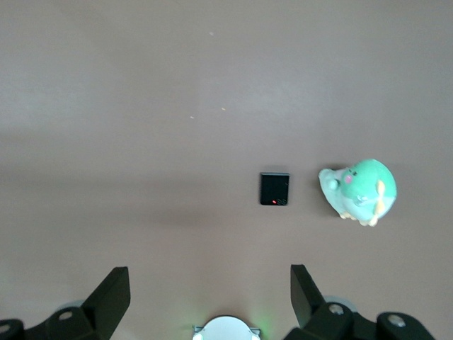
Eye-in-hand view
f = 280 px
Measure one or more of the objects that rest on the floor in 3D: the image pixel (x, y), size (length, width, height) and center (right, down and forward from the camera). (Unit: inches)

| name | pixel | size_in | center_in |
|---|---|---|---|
| teal plush toy | [365, 191] | [4.6, 4.2, 7.0] | [11.0, 1.5, 23.7] |

